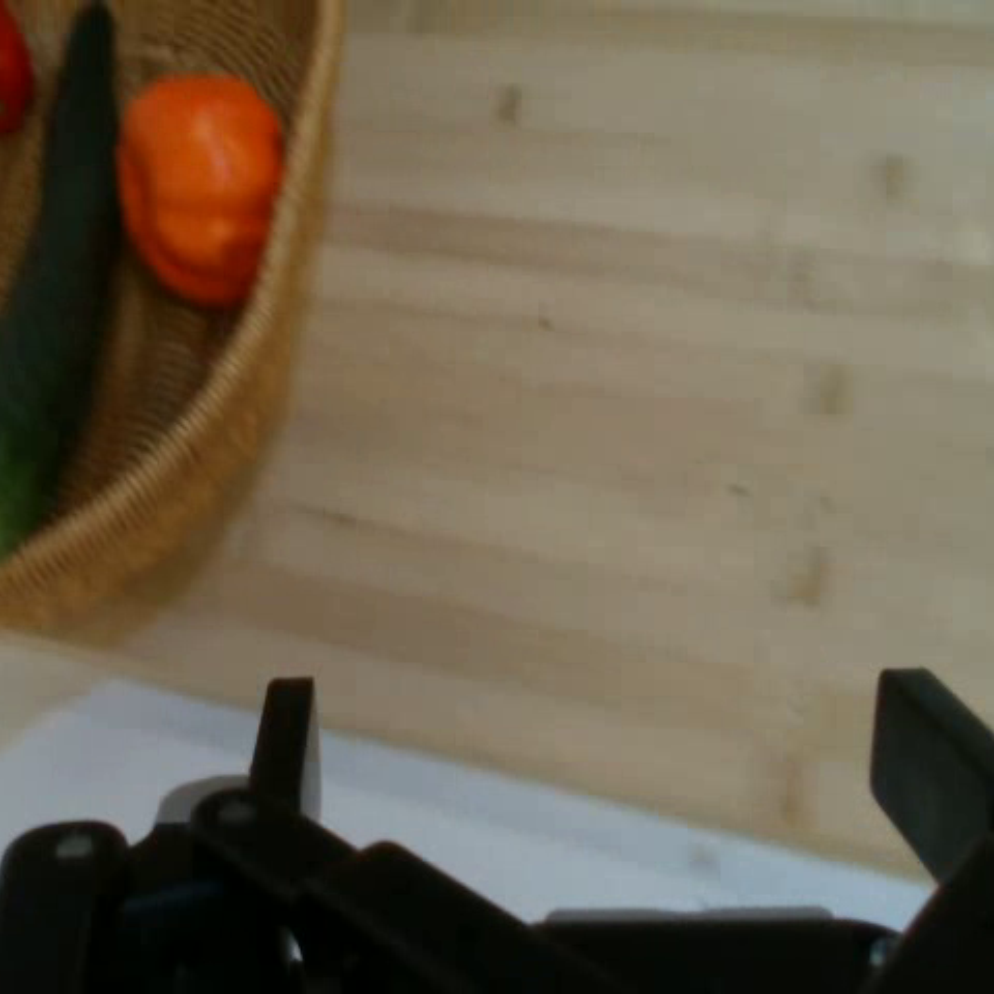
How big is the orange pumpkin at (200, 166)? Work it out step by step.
Actual size ≈ 8.1 cm
Edge pixels: (200, 75), (200, 303)
Apparent size = 303 − 75 = 228 px
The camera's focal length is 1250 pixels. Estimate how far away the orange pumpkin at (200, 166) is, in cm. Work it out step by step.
Distance from the camera = focal length × actual size / apparent size = 1250 × 8.1 / 228 = 44.4 cm
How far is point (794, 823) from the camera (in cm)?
38.1
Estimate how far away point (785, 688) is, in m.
0.397
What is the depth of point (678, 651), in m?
0.410
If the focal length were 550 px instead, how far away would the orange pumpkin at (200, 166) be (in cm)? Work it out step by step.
Distance from the camera = focal length × actual size / apparent size = 550 × 8.1 / 228 = 19.5 cm
